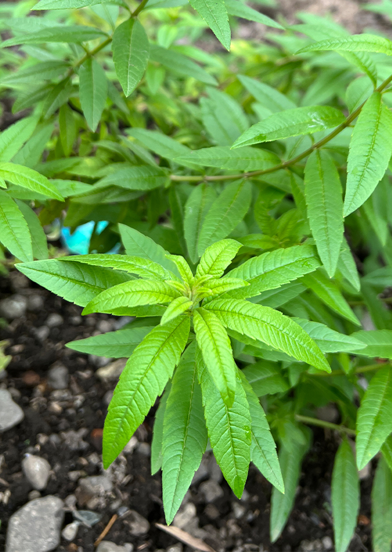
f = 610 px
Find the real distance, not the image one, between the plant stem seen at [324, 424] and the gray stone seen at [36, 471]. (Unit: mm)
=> Around 151mm, point to point.
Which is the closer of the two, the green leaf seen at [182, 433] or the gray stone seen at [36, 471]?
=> The green leaf, by the look of it.
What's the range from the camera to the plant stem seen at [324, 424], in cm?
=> Roughly 32.5cm from the viewpoint.
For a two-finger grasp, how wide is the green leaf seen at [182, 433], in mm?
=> 17mm or so.
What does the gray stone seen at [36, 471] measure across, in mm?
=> Looks like 13mm.
